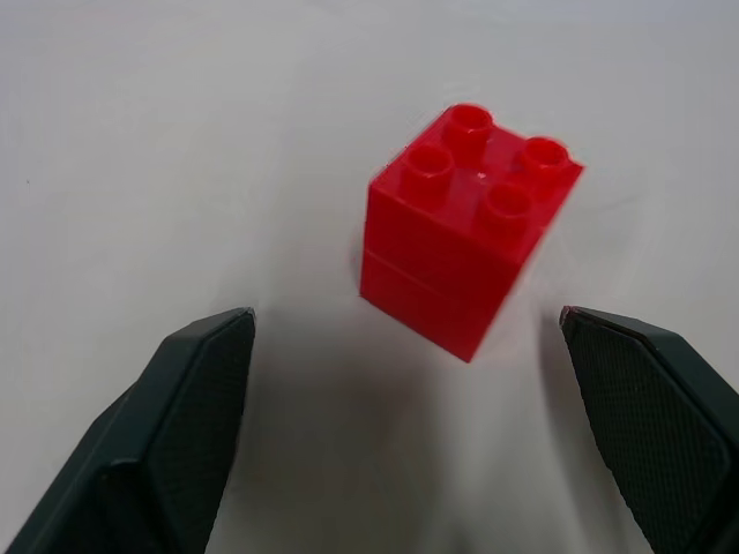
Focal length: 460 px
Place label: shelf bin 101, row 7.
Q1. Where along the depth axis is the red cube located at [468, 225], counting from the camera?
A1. It's about 7.7 cm away.

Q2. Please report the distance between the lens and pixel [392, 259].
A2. Its depth is about 9.0 cm.

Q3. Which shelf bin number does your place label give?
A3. The label gives shelf bin 101.

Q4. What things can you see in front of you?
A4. A red toy brick, a pale surface and two dark gripper fingers

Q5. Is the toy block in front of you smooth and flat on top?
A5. No, the toy block has round studs on its top.

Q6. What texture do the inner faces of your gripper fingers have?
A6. Fine ridges or a small grid

